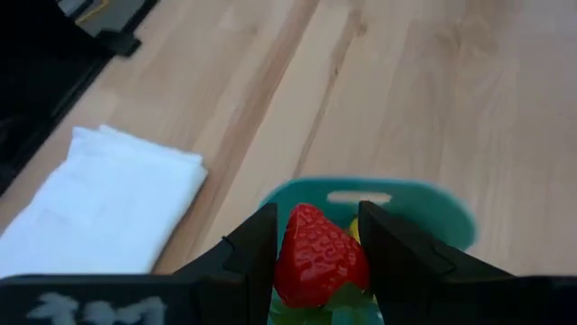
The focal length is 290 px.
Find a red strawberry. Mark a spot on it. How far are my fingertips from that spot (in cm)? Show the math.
Where the fingertips would meet: at (318, 214), depth ≈ 10.9 cm
Red strawberry: at (321, 262), depth ≈ 8.4 cm
Ahead = object depth - fingertip depth = 8.4 - 10.9 = -2.5 cm
Right of the fingertips ≈ -0.2 cm
Down from the fingertips ≈ 1.0 cm
Total distance = sqrt(ahead^2 + right^2 + down^2) = sqrt((-2.5)^2 + (-0.2)^2 + 1.0^2) = 2.7 cm
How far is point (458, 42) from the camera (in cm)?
25.4
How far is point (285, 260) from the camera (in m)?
0.088
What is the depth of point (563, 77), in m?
0.226
